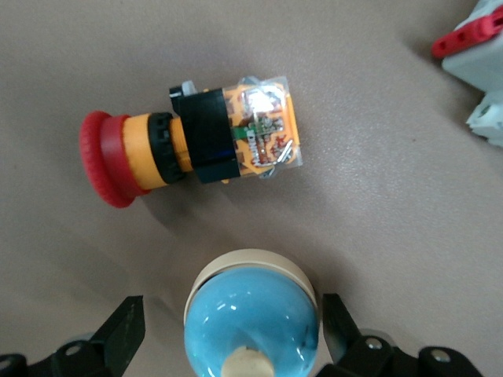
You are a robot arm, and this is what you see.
Measured against the claw, the white breaker at <479, 71> lies right.
Measured against the claw, the red-and-orange push button at <189, 150> lies left.
To point straight at the red-and-orange push button at <189, 150>, the robot's hand shifts in its camera picture up.
To face the white breaker at <479, 71> head-on, the arm should shift in its camera frame up.
The white breaker at <479, 71> has a depth from the camera of 11 centimeters.
